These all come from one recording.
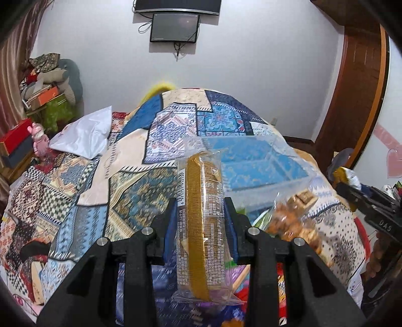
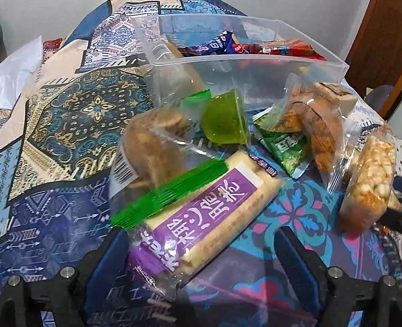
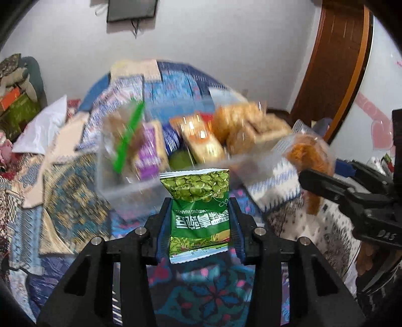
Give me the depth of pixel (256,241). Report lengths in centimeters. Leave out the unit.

7.2

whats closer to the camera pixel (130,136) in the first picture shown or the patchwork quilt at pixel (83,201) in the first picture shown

patchwork quilt at pixel (83,201) in the first picture shown

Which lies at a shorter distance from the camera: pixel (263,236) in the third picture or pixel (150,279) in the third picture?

pixel (263,236) in the third picture

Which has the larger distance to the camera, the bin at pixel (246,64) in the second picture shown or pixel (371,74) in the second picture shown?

pixel (371,74) in the second picture shown

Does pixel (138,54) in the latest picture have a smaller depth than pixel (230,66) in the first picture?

yes

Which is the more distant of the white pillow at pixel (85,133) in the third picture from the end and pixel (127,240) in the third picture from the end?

white pillow at pixel (85,133) in the third picture from the end

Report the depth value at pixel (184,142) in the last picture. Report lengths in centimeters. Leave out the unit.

20.8

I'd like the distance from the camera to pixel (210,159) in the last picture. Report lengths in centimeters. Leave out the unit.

18.6

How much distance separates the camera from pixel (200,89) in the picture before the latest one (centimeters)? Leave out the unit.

17.7

